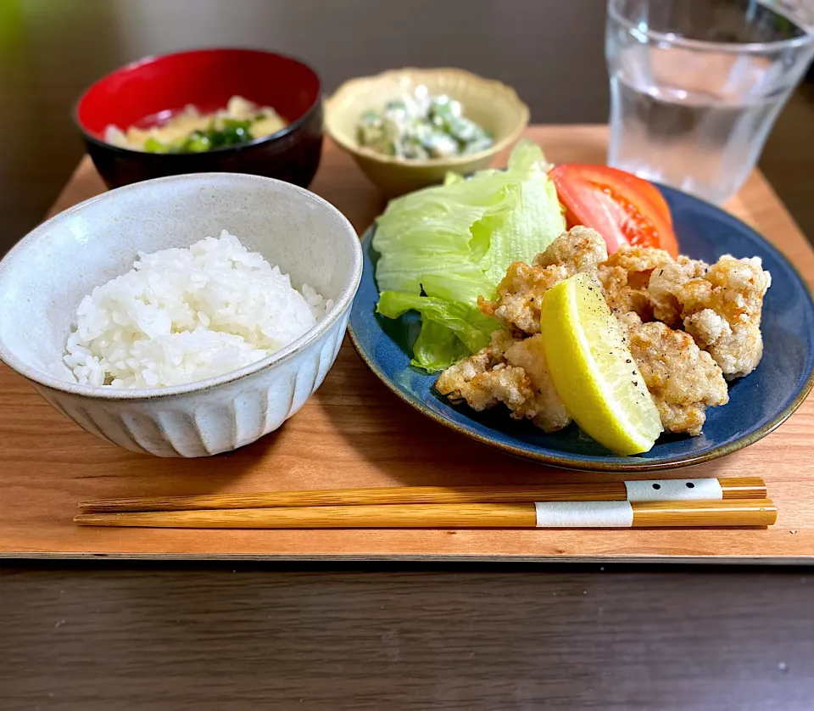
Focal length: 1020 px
- what is distance of the red interior soup bowl @ <208, 95> to the camera
- roughly 19.8 inches
- How much farther from the camera is the small yellow ceramic bowl @ <437, 81> than the spot at <464, 590>?
- roughly 7.2 inches
- What distance is the spot at <49, 493> from the camera at?
- roughly 13.4 inches
